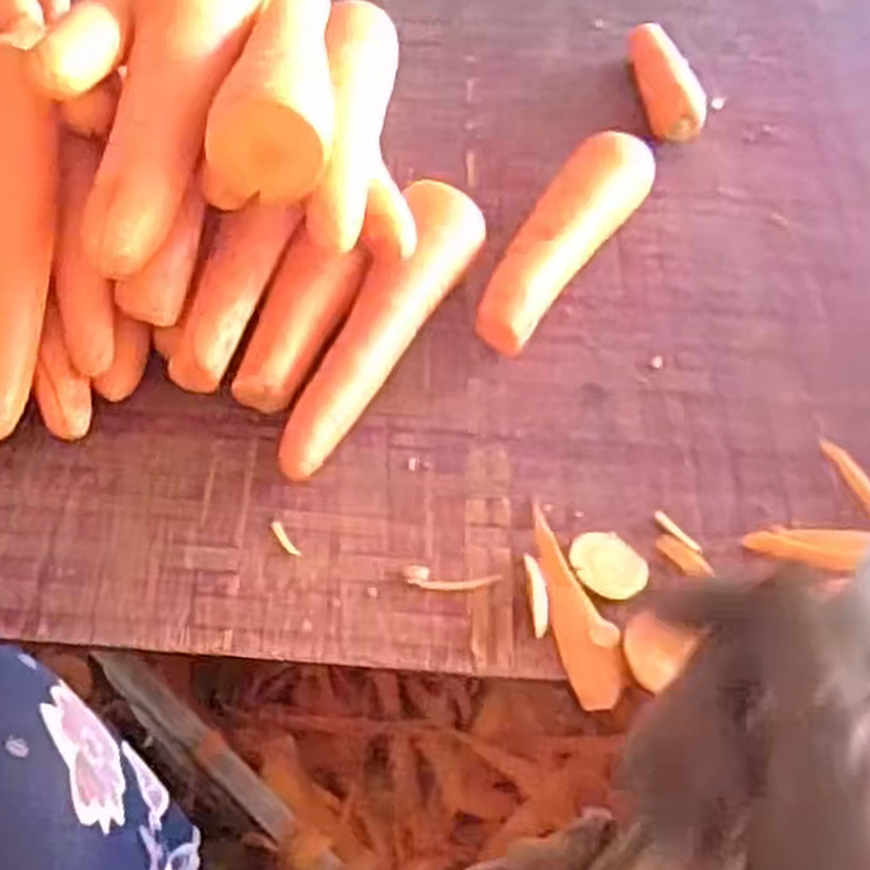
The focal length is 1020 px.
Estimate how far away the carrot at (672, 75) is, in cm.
70.7
